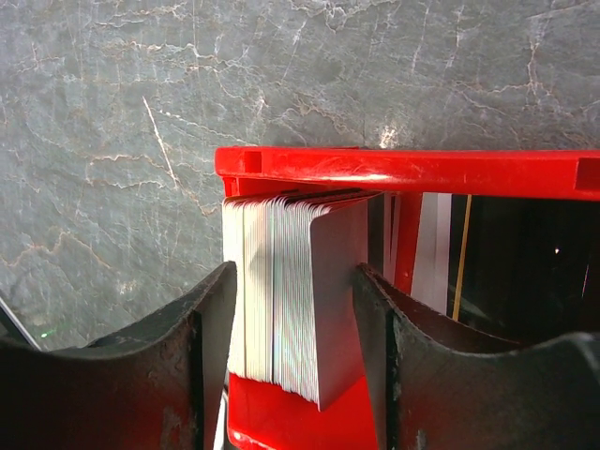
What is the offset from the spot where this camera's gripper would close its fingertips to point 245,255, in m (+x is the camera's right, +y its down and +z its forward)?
(-0.021, -0.005, 0.009)

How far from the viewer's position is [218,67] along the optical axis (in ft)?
0.712

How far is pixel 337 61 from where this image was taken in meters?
0.179

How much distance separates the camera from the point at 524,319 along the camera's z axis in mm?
152

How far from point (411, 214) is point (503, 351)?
11.2 cm

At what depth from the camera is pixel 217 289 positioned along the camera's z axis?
115mm

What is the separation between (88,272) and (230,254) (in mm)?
241

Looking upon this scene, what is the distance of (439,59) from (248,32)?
0.105m

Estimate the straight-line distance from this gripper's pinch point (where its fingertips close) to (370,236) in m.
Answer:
0.036

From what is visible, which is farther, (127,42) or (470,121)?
(127,42)

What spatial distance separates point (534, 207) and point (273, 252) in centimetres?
10.5

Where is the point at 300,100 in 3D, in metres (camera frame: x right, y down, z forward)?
(0.001, -0.066, 0.194)

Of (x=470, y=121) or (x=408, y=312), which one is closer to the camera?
(x=408, y=312)

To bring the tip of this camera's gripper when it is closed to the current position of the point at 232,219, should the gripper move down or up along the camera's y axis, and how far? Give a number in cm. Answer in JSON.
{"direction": "up", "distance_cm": 2.0}

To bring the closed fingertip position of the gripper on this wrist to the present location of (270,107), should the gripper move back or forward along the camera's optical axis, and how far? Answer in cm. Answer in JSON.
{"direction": "forward", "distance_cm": 5.4}

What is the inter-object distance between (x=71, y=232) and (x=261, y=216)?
27.2 cm

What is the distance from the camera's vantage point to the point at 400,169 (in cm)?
9.6

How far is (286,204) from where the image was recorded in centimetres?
14.4

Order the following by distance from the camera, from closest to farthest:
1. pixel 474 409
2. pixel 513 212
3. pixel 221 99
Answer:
pixel 474 409
pixel 513 212
pixel 221 99

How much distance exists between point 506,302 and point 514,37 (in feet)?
0.350

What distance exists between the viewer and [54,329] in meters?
0.395

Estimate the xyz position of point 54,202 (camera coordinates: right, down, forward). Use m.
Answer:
(-0.231, -0.022, 0.345)

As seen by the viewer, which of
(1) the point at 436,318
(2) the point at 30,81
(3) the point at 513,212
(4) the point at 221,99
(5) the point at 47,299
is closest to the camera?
(1) the point at 436,318

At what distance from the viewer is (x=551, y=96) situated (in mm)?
139

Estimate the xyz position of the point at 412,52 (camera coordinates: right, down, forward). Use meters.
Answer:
(0.050, -0.077, 0.161)

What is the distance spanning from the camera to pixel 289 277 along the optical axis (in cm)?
14.7

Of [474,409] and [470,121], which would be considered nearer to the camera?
[474,409]
